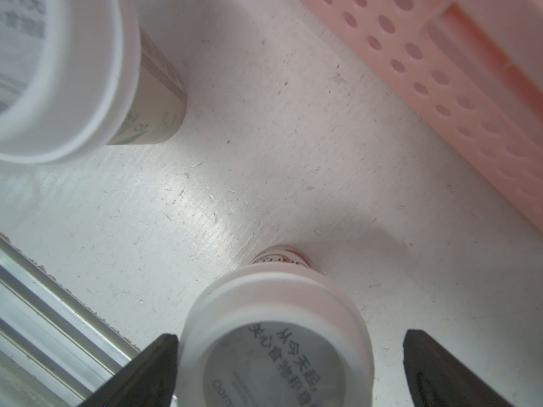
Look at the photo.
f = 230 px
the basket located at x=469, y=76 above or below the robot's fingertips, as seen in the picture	above
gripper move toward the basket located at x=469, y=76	right 6.1 cm / up 8.9 cm / forward 3.0 cm
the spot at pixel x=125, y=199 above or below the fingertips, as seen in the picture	above
